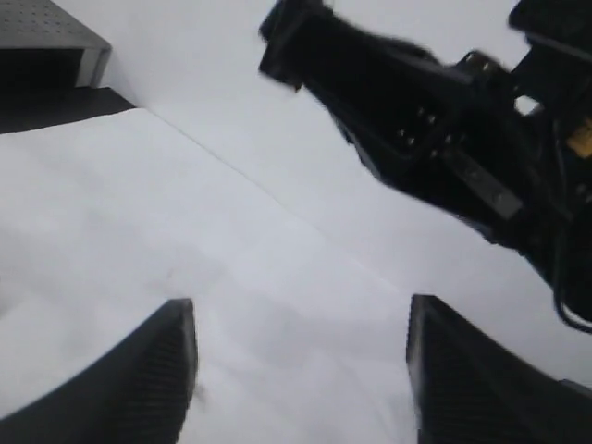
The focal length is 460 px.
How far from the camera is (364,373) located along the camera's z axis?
53.6cm

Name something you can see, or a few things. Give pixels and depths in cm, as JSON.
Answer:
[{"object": "white bench cover", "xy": [138, 213], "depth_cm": 55.3}]

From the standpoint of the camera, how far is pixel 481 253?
60.7 centimetres

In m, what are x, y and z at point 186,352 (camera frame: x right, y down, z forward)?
(-0.026, 0.036, 0.109)

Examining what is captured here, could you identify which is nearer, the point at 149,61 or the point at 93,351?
the point at 93,351

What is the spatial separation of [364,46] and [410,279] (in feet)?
1.707

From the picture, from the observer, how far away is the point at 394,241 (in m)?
0.648

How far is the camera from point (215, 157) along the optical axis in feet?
2.426

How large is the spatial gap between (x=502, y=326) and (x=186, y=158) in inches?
20.34

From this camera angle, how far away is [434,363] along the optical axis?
0.325ft

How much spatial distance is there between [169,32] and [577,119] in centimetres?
59.3

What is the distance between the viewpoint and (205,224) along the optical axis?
1.980 ft

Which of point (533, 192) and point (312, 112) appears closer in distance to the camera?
point (533, 192)

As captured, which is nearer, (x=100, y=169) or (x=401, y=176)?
(x=401, y=176)

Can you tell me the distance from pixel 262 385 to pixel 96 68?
0.545 m

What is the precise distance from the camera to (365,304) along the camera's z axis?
64.5 centimetres

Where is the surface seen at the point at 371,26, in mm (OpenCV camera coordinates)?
(89, -209, 545)

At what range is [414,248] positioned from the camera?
2.106 feet
